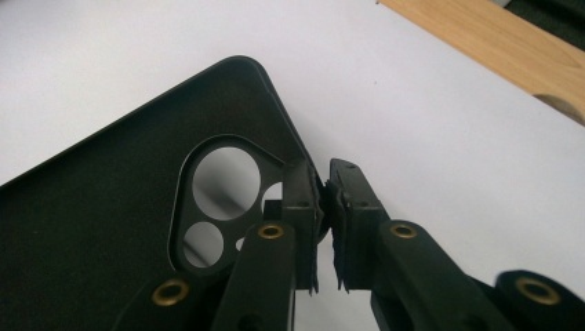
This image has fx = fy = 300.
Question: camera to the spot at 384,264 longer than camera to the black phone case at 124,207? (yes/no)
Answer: no

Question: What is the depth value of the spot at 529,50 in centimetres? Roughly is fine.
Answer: 24cm

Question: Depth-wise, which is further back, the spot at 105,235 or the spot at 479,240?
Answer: the spot at 479,240

